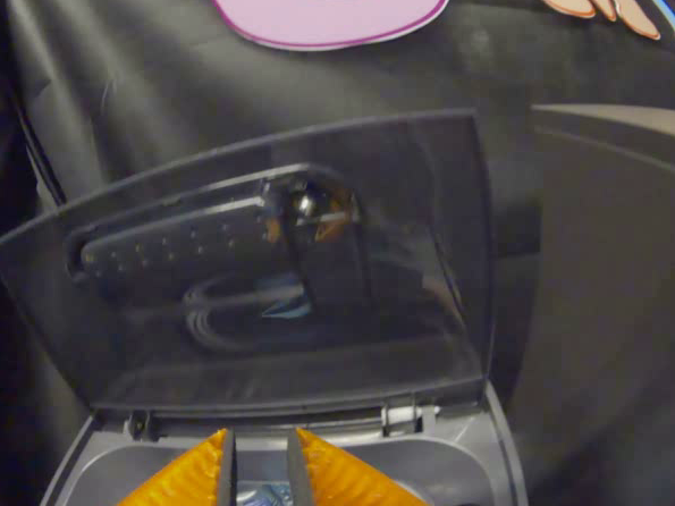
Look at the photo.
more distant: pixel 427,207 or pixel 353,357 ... pixel 353,357
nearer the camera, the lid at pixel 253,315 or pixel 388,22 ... the lid at pixel 253,315
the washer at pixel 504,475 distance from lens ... 176 millimetres
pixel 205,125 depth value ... 377 millimetres
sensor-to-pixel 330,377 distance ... 243 millimetres
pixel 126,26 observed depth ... 304 millimetres
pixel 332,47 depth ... 338 millimetres
